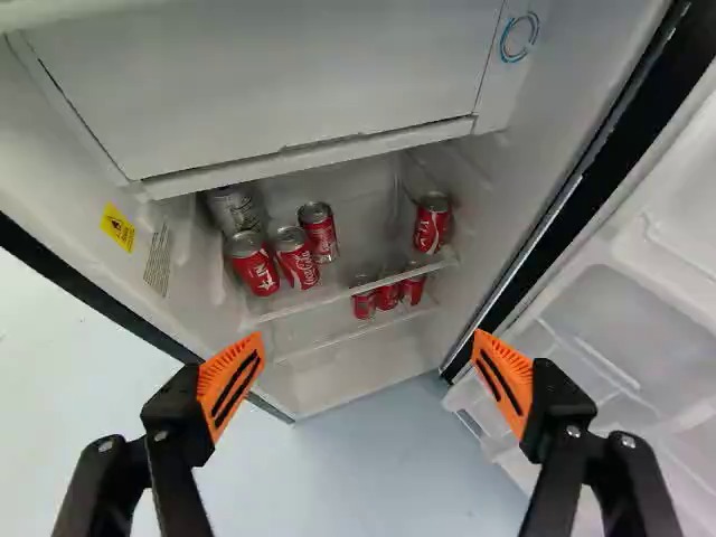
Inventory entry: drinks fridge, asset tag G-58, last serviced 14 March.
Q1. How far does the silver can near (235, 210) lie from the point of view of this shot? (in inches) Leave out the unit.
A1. 15.4

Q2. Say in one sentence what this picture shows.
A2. An open fridge holds several red drink cans on its shelves, with two orange-tipped gripper fingers in front of it.

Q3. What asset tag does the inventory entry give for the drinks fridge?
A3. Asset tag G-58

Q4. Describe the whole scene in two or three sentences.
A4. A white-lined fridge stands open, with its door swung out to the right and a closed compartment above the shelves. Red drink cans and a silver one stand on the upper shelf, and more red cans are visible beneath it. Two black gripper arms with orange tips reach in from the bottom of the view, over a pale floor.

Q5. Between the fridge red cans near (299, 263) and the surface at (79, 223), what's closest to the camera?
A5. surface at (79, 223)

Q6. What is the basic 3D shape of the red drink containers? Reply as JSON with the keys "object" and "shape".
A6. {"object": "red drink containers", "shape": "cylinder"}

